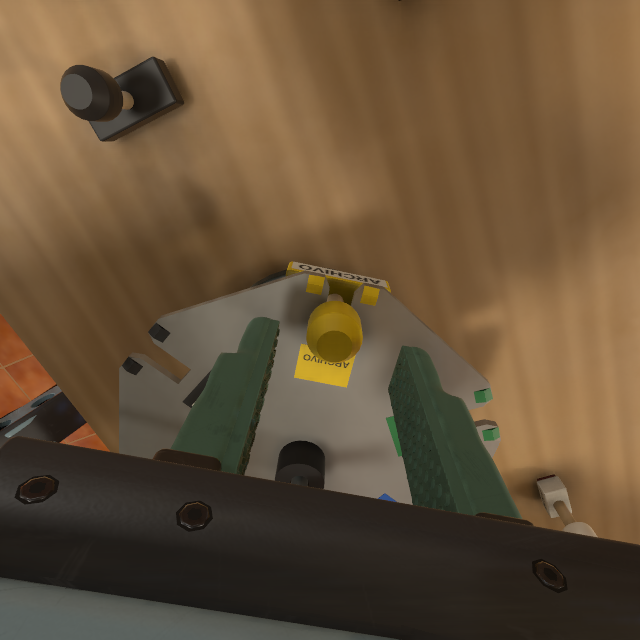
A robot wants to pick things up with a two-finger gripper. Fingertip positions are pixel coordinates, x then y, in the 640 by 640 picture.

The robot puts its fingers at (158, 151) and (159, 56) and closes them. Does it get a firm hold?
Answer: No

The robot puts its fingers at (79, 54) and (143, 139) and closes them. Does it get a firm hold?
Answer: Yes

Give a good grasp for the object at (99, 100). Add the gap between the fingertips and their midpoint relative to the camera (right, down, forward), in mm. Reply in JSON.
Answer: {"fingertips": [[112, 48], [116, 145]], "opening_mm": 44, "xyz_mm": [-106, -114, 210]}

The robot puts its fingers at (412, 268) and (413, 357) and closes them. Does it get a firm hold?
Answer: No

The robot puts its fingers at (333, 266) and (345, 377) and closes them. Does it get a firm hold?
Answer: Yes

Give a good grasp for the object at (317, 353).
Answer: [[332, 280], [337, 367]]

